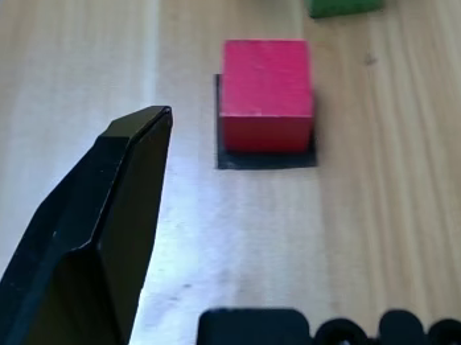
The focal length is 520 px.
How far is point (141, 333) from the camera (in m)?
0.217
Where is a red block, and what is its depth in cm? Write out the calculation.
Position in the image: (266, 82)
Endpoints: (267, 40), (267, 152)
Size in pixels = 152 - 40 = 112 px
True size ~ 5.4 cm
Distance from the camera = focal length * true size / size in pixels = 520 * 5.4 / 112 = 25.1 cm
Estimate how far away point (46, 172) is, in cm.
24.5
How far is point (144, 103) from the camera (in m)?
0.269
